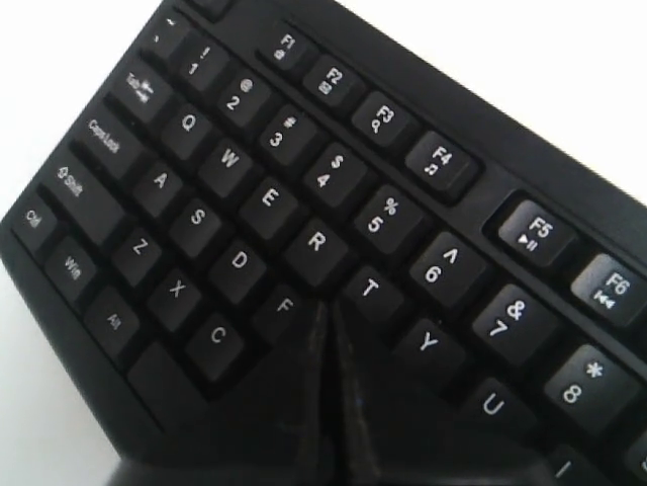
Operator: need to line the fingers up with the keyboard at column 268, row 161, which way, left or right? Reply in plain English.
Robot: Left, as far as I can tell.
Operator: Should the arm shift up or down, in the image from its camera, to be aimed at the keyboard? Reply in plain English.
Robot: That's a move up.
Operator: What is the forward (approach-axis) distance from the jaw tips to the keyboard? Answer in millimeters. Reply in plain English.
Robot: Roughly 40 mm.
